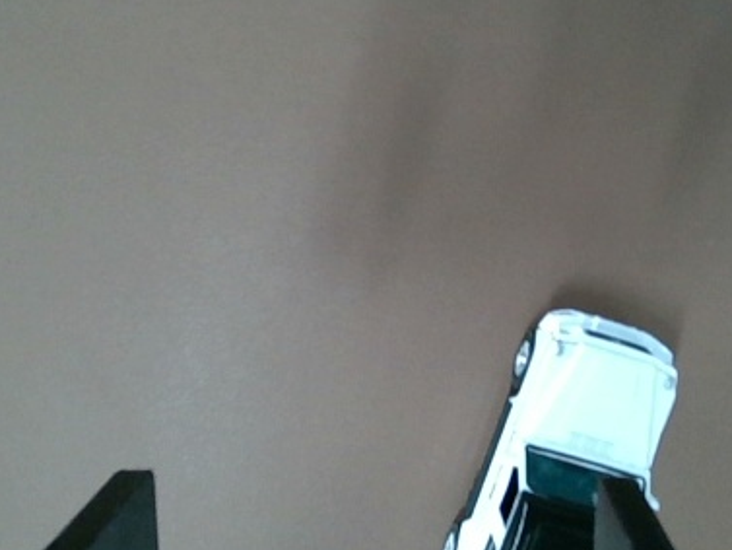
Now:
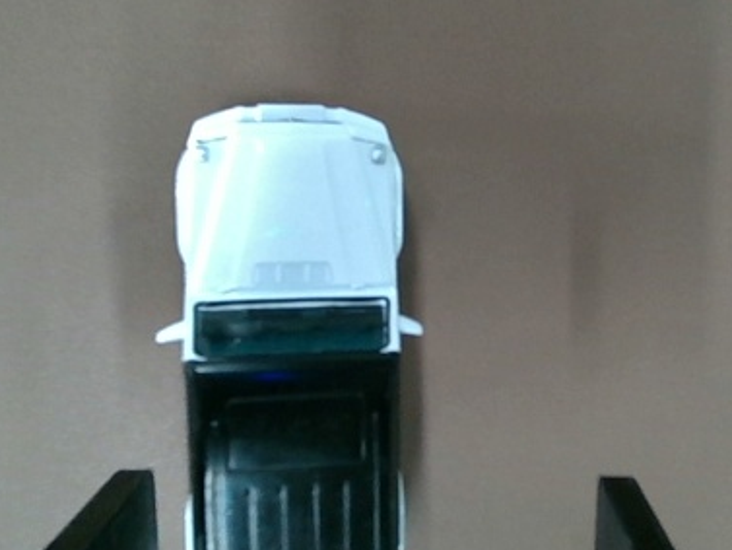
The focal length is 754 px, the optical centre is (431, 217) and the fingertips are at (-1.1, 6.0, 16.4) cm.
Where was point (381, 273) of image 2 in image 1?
[644, 460]
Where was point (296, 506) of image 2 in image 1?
out of view
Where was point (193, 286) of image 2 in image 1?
[527, 432]
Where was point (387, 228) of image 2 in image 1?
[656, 430]
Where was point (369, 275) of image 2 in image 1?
[636, 459]
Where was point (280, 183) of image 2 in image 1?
[603, 384]
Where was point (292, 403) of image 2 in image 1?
[575, 536]
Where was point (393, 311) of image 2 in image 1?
[647, 490]
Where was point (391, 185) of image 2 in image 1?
[668, 403]
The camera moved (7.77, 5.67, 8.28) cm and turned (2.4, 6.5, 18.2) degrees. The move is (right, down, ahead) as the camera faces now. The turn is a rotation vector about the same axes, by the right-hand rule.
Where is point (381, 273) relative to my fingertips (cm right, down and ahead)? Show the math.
In image 1: (644, 460)
Lens distortion: small
Without the rotation = (644, 460) rotated by (-2.4, -6.5, -18.2) degrees = (626, 422)
Shift in x = 626 - 381 = 245 px
Pixels from centre = 626 - 431 = 195 px
Depth = (focal length * move right - pixels from centre * move ahead) / shift = (754 * 7.77 - 195 * 8.28) / 245 = (5858.58 - 1614.6) / 245 = 4243.98 / 245 = 17.3 cm
Right of the camera = (x - centre x) * depth / focal length = (381 - 431) * 17.3 / 754 = -1.1 cm
Down from the camera = (y - centre y) * depth / focal length = (273 - 217) * 17.3 / 754 = 1.3 cm
From the fingertips = (right, down, depth) - fingertips = (-1.1, 1.3, 17.3) - (-1.1, 6.0, 16.4) = (0.0, -4.7, 0.9) cm
Between the fingers? no
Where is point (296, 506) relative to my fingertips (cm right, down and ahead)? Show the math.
In image 1: out of view, so can't triangulate
Depth ≈ 15.3 cm
Right of the camera = (x - centre x) * depth / focal length = (296 - 431) * 15.3 / 754 = -2.7 cm
Down from the camera = (y - centre y) * depth / focal length = (506 - 217) * 15.3 / 754 = 5.9 cm
From the fingertips = (right, down, depth) - fingertips = (-2.7, 5.9, 15.3) - (-1.1, 6.0, 16.4) = (-1.6, -0.1, -1.1) cm
Between the fingers? yes
